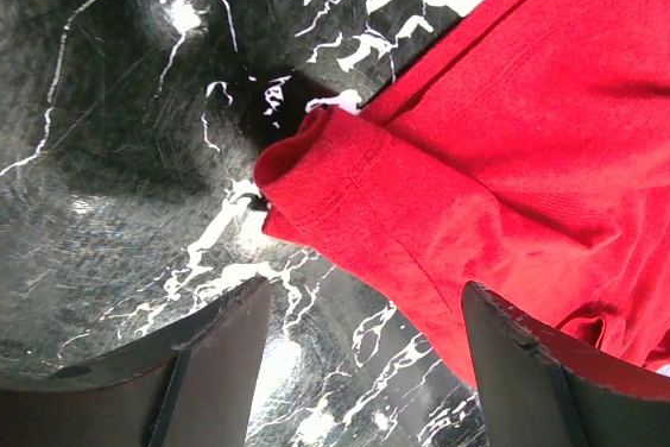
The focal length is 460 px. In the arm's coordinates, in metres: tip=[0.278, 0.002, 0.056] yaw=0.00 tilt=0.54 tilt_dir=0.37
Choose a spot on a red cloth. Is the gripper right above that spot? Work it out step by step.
Red cloth: pixel (556, 159)
Going straight down, the gripper lands at: (331, 242)
Offset right in the image ≈ 0.113 m
Offset up in the image ≈ 0.002 m
Image right, in the arm's axes = (cos(yaw), sin(yaw)) = (cos(0.00), sin(0.00)) = (1.000, 0.000)
Image up, in the arm's axes = (-sin(yaw), cos(yaw)) = (0.000, 1.000)
Move = offset right * image right + offset up * image up = 0.113 * (1.000, 0.000) + 0.002 * (0.000, 1.000) = (0.113, 0.002) m
New position = tip + move = (0.278, 0.002) + (0.113, 0.002) = (0.391, 0.004) m
Distance to move = sqrt(0.113^2 + 0.002^2) = 0.113 m
Lined up (within 0.02 m)? 0.113 >= 0.02, so no
